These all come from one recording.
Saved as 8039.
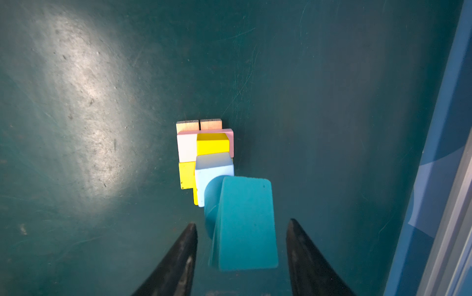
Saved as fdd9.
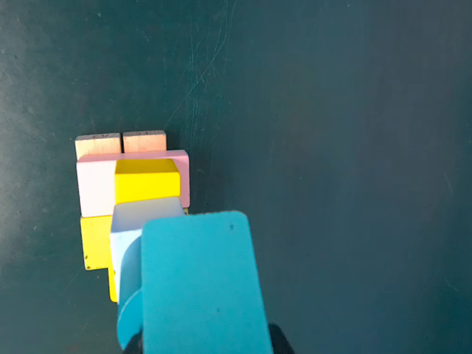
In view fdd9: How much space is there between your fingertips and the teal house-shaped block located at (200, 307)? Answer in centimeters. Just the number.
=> 2.5
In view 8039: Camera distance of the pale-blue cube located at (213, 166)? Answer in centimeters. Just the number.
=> 12.0
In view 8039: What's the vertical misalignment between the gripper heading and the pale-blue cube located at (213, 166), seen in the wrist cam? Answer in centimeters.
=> 1.5 up
